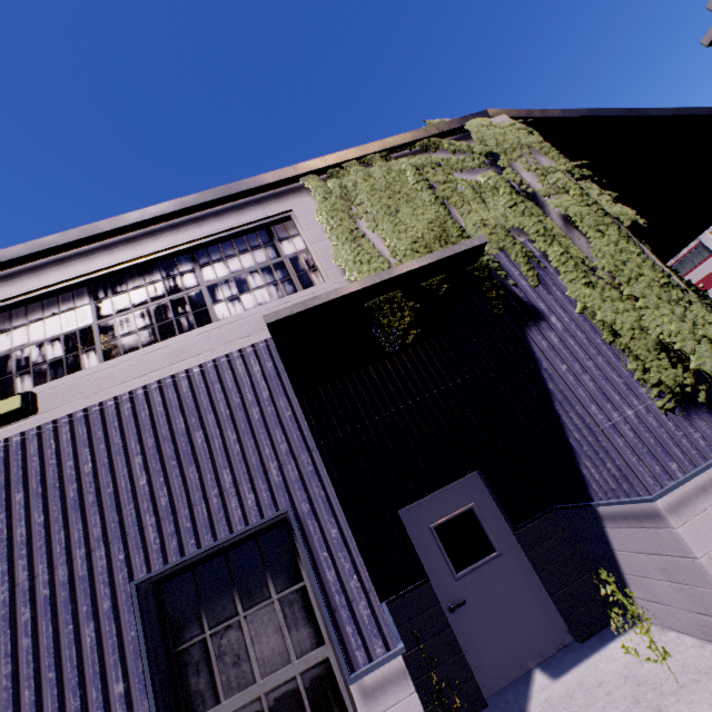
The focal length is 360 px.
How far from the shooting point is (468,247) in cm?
454

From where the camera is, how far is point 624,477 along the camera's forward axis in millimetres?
3982

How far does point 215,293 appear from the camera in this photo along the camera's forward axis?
16.3 feet

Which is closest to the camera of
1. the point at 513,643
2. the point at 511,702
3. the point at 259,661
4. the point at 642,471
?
the point at 259,661

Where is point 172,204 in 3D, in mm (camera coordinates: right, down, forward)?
(-2721, -2258, 5293)

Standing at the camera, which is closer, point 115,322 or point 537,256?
point 115,322

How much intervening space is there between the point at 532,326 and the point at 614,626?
12.5 feet

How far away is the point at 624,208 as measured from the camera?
5207mm

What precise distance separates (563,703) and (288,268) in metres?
6.21

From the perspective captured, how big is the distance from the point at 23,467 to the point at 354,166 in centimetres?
588

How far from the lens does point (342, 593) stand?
11.0 feet

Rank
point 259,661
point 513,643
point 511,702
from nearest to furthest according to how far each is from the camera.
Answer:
point 259,661 < point 511,702 < point 513,643

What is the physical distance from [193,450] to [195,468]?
209 millimetres

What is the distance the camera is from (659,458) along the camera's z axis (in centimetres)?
391

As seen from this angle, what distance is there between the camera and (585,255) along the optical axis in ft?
16.6

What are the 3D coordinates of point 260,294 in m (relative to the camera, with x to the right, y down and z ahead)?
(-1.33, -0.86, 4.97)

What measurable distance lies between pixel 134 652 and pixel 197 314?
360 cm

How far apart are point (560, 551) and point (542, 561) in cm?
32

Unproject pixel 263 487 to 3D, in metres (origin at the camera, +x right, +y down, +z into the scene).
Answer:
(-0.97, 1.38, 3.74)

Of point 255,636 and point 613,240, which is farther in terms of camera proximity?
point 613,240

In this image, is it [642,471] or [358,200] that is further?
[358,200]

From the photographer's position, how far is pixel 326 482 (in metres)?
3.77

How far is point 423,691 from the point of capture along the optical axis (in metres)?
4.28
